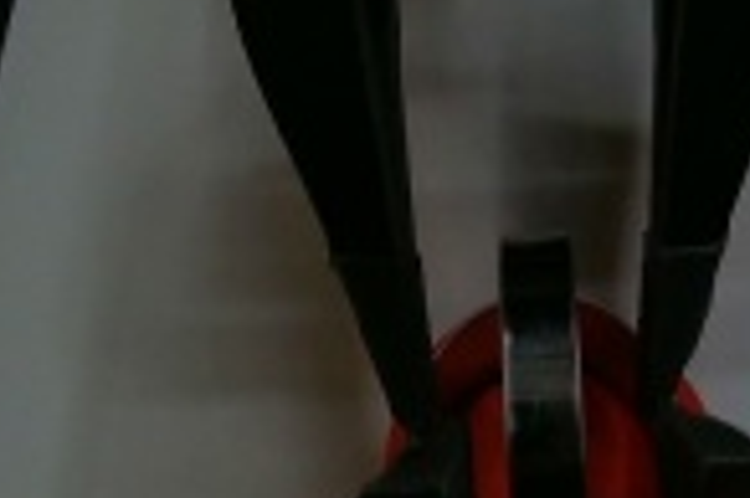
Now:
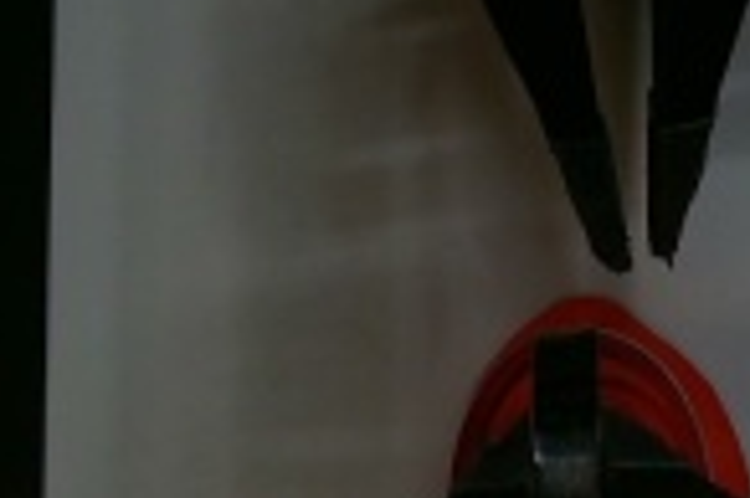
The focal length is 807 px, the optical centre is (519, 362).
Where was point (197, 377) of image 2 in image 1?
[101, 350]
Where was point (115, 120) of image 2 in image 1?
[57, 90]
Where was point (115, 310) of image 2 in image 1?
[19, 274]
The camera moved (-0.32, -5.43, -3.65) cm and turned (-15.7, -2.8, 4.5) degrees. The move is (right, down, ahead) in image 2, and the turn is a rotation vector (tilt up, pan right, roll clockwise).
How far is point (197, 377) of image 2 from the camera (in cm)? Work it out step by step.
Match in image 1: (101, 350)
Lens distortion: small
With the camera's turn undone = (101, 350) rotated by (15.7, 2.8, -4.5) degrees = (127, 158)
Parallax in y = 158 - 377 = -219 px
Pixels from centre = 158 - 362 = -204 px
Depth = (focal length * move down - pixels from centre * move ahead) / parallax = (807 * (-5.43) - (-204) * (-3.65)) / (-219) = (-4382.01 - 744.6) / (-219) = -5126.61 / (-219) = 23.4 cm
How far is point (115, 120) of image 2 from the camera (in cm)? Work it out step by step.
Match in image 1: (57, 90)
Lens distortion: small, but non-square pixels can throw off triangulation
Depth by eye: about 25.5 cm
